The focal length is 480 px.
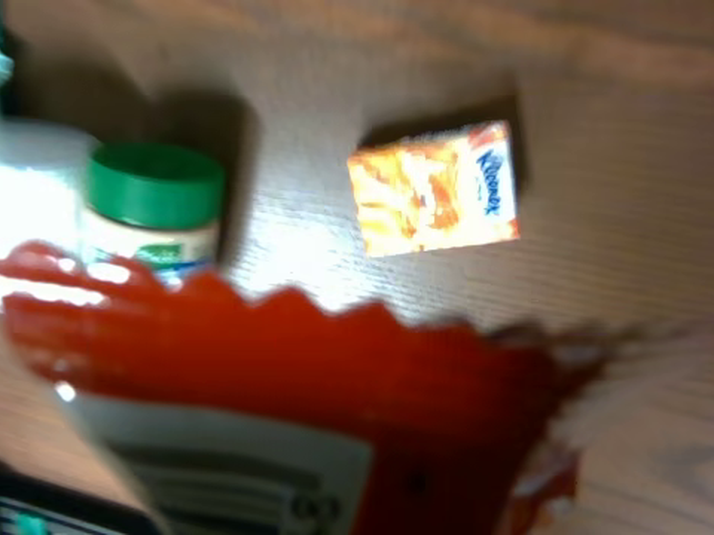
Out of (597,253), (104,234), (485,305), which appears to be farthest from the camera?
(485,305)

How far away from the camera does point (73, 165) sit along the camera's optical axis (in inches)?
8.98

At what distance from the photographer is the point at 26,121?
10.56 inches

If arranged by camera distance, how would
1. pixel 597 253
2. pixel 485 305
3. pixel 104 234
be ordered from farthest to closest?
1. pixel 485 305
2. pixel 597 253
3. pixel 104 234

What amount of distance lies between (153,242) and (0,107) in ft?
0.494

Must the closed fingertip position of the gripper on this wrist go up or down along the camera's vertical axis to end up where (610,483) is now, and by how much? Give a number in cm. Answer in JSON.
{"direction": "down", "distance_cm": 10.0}

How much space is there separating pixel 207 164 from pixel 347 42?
9.2 centimetres

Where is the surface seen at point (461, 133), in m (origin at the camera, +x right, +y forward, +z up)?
(0.045, 0.214, 0.059)

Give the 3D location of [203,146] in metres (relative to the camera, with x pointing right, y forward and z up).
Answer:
(-0.086, 0.262, 0.067)

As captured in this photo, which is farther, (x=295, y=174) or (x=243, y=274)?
(x=243, y=274)

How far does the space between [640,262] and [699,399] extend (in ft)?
0.300

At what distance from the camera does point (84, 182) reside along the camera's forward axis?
0.231m

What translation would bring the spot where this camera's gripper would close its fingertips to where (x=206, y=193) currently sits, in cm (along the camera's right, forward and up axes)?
(-6.5, 13.3, 7.0)

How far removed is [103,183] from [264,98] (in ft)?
0.299

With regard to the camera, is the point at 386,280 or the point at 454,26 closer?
the point at 454,26

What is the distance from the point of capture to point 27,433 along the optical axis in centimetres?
37.9

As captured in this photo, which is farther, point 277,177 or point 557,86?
point 277,177

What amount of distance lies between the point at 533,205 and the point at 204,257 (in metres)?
0.169

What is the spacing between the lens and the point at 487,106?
0.769ft

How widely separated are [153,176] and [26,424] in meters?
0.297

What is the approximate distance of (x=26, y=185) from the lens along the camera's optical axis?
212mm

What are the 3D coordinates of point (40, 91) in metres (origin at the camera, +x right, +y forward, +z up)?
(-0.181, 0.261, 0.101)

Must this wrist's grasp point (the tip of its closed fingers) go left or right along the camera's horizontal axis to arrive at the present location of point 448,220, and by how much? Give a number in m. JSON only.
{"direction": "right", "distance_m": 0.049}

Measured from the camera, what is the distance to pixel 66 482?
396 mm

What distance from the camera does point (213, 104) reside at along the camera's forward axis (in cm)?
25.2

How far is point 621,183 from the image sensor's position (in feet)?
0.788

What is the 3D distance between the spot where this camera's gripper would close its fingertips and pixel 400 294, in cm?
19.0
